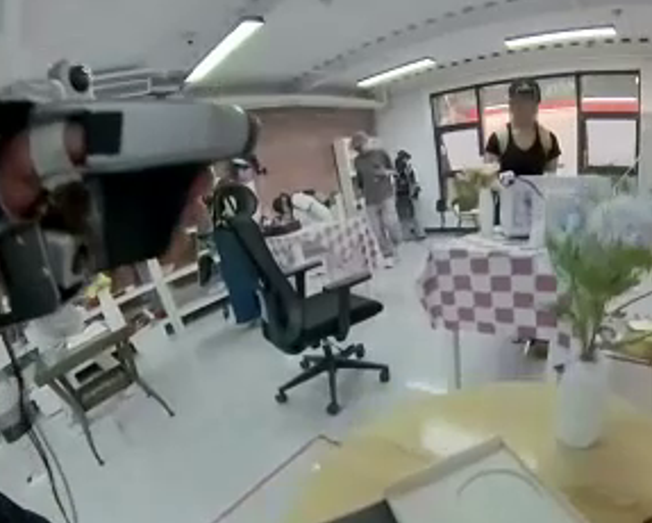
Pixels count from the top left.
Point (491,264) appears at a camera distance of 122 centimeters.
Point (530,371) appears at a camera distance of 163 centimeters.
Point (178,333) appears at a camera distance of 387 centimeters.
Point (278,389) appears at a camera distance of 193 centimeters.
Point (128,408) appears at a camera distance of 243 centimeters.
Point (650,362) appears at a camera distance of 76 centimeters.
